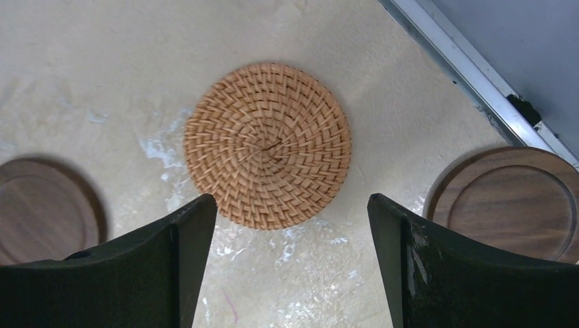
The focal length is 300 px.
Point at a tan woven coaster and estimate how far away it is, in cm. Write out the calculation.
Position in the image: (267, 145)
Edge pixels: (211, 86), (327, 206)
Apparent size = √((327 − 211)² + (206 − 86)²) = 167 px
Physical size ≈ 9.9 cm
Depth = focal length × physical size / apparent size = 300 × 9.9 / 167 = 17.8 cm
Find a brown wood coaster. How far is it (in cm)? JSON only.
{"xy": [508, 201], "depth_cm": 16.9}
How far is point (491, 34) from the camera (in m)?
0.19
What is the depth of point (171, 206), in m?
0.19
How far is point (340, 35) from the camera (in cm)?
16.6
